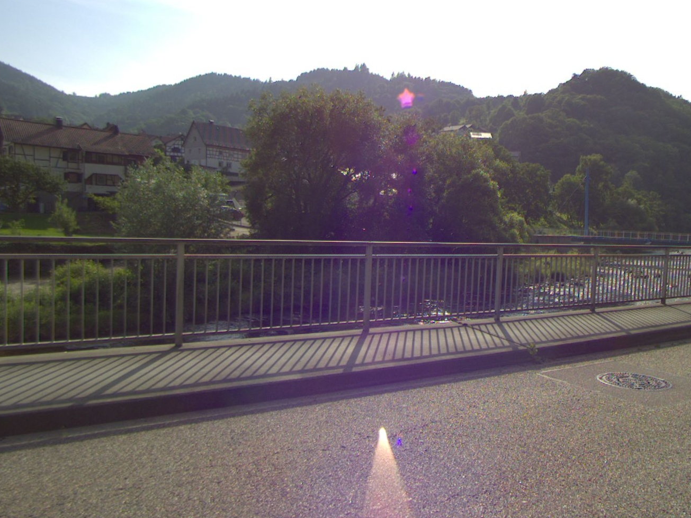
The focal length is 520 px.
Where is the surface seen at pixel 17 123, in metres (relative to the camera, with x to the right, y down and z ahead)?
(-38.36, -15.51, 66.23)

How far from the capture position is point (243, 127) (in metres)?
49.3

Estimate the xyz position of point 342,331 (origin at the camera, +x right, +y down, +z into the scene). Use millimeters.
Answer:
(-25, 917, 6971)

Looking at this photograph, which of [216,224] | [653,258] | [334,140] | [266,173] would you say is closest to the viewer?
[653,258]

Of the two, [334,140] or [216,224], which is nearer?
[216,224]

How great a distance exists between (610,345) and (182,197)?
29.3 m

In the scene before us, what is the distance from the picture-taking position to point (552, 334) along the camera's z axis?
708cm

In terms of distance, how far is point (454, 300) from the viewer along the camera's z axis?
793 cm

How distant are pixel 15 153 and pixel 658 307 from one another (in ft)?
197

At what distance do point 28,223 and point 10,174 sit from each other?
4.81 meters

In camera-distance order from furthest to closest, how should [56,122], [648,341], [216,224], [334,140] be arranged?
[56,122]
[334,140]
[216,224]
[648,341]

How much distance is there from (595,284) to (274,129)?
41.2 metres

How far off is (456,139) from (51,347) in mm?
42833

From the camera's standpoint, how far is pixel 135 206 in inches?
1237

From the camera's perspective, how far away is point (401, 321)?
7635 mm

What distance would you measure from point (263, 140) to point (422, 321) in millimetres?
40010

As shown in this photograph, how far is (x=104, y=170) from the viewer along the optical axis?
68106 mm

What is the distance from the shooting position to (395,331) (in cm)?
711

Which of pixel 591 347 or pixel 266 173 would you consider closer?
pixel 591 347

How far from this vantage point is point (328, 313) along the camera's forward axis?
6937 millimetres

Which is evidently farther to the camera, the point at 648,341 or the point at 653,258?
the point at 653,258

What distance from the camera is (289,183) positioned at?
46322mm

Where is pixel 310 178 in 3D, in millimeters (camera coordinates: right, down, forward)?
(-3030, -6976, 47149)
